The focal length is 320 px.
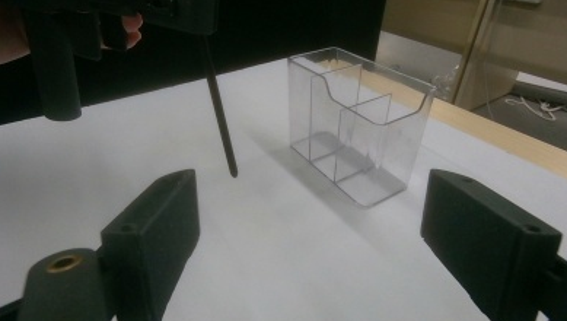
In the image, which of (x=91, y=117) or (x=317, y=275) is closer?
(x=317, y=275)

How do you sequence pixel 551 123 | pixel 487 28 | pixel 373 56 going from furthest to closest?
pixel 551 123, pixel 487 28, pixel 373 56

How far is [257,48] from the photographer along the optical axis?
98.4 centimetres

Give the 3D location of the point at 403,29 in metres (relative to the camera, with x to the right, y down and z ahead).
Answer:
(0.655, -0.715, 1.748)

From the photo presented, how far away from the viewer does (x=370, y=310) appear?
0.206 m

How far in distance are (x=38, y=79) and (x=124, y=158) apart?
14.3cm

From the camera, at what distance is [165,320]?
0.203 metres

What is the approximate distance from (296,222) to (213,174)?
10.5cm

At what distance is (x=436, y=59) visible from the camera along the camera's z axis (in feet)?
6.631

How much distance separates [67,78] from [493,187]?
368mm

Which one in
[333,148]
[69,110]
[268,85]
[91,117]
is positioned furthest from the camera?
[268,85]

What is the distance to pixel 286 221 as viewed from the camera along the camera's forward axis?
270 mm

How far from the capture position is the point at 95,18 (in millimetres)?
179

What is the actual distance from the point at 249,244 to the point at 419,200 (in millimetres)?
157

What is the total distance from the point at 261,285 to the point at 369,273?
0.078 m

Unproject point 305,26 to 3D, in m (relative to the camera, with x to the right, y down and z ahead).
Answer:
(0.072, -0.438, 1.047)

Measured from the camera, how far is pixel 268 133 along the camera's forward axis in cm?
38.4

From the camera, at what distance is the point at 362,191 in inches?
10.69

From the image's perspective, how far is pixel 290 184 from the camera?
0.309 meters

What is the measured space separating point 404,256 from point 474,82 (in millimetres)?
1718

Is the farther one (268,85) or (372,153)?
(268,85)

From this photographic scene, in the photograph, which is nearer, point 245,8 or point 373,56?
point 245,8

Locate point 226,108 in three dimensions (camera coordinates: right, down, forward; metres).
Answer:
(-0.078, -0.070, 0.434)
